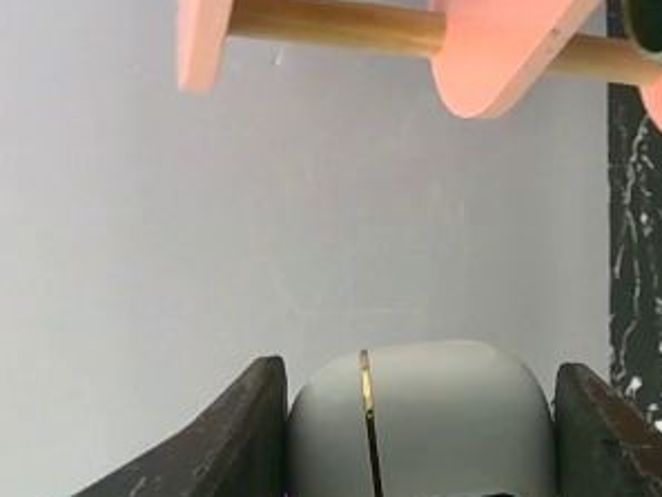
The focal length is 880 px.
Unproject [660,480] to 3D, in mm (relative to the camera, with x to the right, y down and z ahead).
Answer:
(35, 25, 89)

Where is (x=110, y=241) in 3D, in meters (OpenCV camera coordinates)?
(-0.163, -0.005, 0.678)

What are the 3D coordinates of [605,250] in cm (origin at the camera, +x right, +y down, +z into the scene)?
(23.4, 0.2, 72.3)

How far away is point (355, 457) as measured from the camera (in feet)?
0.439

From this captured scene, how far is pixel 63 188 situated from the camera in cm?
67.4

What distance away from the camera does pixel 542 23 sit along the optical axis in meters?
0.429

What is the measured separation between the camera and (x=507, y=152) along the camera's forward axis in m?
0.750

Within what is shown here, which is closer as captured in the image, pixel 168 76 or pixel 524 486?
pixel 524 486

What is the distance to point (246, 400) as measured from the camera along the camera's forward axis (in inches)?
4.99

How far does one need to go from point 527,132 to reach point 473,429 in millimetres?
653

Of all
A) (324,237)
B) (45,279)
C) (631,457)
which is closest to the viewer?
(631,457)

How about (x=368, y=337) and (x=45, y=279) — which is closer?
(x=45, y=279)

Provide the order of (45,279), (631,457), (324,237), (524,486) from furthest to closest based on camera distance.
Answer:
(324,237), (45,279), (524,486), (631,457)

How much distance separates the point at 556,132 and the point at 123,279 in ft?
1.259

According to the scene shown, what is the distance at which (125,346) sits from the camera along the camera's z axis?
26.53 inches

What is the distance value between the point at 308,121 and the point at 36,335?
262 mm

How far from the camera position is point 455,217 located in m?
0.736

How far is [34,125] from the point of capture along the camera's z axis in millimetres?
673

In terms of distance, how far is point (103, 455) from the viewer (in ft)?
2.180

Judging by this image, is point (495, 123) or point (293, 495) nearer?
point (293, 495)

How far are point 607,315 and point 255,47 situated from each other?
0.363 meters

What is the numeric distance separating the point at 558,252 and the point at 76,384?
0.406 metres

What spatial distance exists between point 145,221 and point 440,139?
24.9 centimetres
